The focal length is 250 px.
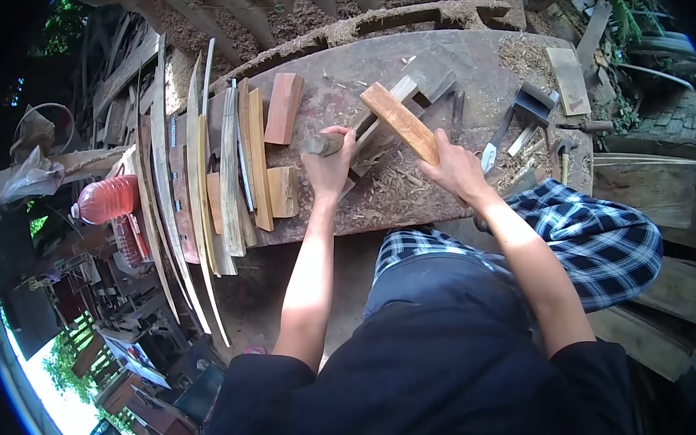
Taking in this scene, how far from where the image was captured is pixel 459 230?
114.7 centimetres

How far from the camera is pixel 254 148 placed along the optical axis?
0.58 m

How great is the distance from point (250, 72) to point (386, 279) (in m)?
0.72

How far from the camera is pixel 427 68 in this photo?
0.46 m

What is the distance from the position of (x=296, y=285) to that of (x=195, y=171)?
1.795 feet

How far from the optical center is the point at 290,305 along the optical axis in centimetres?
34.1

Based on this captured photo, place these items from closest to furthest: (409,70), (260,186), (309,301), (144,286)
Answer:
(309,301)
(409,70)
(260,186)
(144,286)

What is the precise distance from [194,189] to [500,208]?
791 millimetres

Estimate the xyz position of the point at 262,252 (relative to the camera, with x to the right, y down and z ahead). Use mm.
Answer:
(-531, 215, 1463)

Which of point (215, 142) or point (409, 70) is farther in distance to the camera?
point (215, 142)

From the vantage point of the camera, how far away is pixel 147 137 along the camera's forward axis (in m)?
0.67

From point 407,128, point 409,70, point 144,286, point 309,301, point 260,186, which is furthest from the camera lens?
point 144,286

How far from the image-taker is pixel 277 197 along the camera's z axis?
1.999 ft

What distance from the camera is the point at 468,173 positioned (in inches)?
14.07

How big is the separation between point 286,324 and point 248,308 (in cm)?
151.2

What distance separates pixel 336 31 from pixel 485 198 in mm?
576

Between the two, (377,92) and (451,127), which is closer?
(377,92)

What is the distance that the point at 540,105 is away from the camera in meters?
0.43

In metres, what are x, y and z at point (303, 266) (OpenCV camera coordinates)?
(-0.066, 0.073, 0.361)

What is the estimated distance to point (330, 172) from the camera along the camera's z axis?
365mm

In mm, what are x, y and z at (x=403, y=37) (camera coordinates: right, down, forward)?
(130, -441, 476)

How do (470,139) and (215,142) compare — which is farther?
(215,142)

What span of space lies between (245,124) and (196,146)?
0.19m
